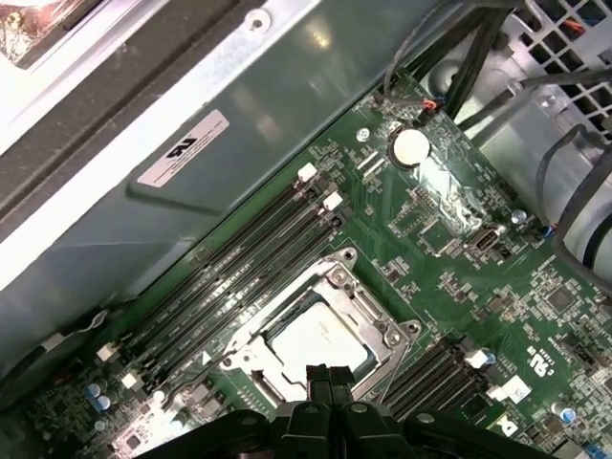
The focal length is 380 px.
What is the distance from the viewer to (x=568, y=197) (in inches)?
9.00

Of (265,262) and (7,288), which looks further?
(265,262)

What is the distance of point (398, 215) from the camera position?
0.218 meters

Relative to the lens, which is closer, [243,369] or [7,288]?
[7,288]

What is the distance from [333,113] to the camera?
0.211 m

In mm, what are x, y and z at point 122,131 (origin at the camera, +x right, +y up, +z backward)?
(-35, 19, -71)

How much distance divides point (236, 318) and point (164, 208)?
100mm

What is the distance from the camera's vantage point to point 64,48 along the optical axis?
242 mm

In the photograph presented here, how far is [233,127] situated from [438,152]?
13.8cm

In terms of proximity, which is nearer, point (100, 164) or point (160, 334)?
point (100, 164)

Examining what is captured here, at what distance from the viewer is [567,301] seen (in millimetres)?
215

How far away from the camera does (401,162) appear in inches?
8.35

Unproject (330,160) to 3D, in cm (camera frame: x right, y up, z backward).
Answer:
(1.4, 4.3, -21.9)

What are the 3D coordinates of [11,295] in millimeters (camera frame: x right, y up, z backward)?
(-87, -18, -110)

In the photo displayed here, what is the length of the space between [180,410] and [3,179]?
190mm

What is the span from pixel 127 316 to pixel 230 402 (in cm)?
7.9

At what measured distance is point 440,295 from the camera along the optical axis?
21.8 centimetres

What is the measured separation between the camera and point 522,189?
0.751ft

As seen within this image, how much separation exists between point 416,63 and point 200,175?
0.164 meters

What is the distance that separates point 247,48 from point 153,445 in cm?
23.4

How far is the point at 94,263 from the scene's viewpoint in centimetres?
13.7
